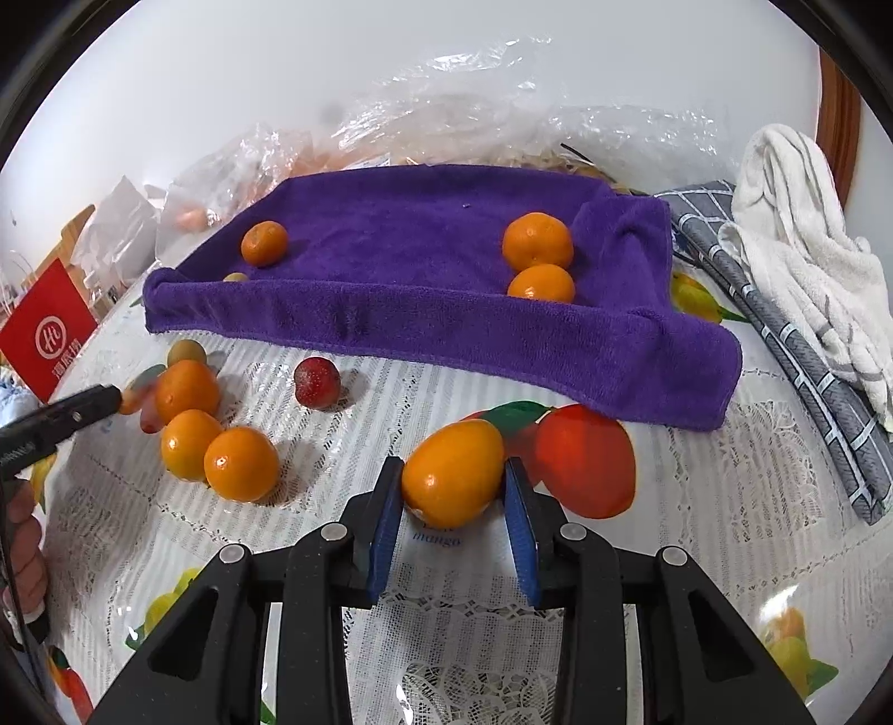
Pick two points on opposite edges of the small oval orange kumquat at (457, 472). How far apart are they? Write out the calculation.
Physical span ≈ 3.0 cm
Edge pixels: (424, 439), (489, 504)
Span in pixels = sqrt((489 - 424)^2 + (504 - 439)^2) = 92 px
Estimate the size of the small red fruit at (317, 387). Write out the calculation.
Physical span ≈ 2.4 cm
Edge pixels: (315, 356), (320, 410)
Span in pixels = sqrt((320 - 315)^2 + (410 - 356)^2) = 54 px
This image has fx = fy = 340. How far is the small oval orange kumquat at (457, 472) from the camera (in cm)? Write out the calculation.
Distance from the camera = focal length * physical span / span in pixels = 340 * 3.0 / 92 = 11.1 cm
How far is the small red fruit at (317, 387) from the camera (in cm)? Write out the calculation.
Distance from the camera = focal length * physical span / span in pixels = 340 * 2.4 / 54 = 15.1 cm
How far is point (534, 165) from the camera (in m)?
0.265
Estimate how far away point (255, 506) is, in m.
0.122
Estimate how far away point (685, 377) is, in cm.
12.6
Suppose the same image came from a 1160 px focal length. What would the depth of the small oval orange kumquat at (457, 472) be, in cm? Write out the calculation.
Distance from the camera = focal length * physical span / span in pixels = 1160 * 3.0 / 92 = 37.8 cm
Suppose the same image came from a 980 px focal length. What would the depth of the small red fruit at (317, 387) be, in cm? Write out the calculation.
Distance from the camera = focal length * physical span / span in pixels = 980 * 2.4 / 54 = 43.6 cm
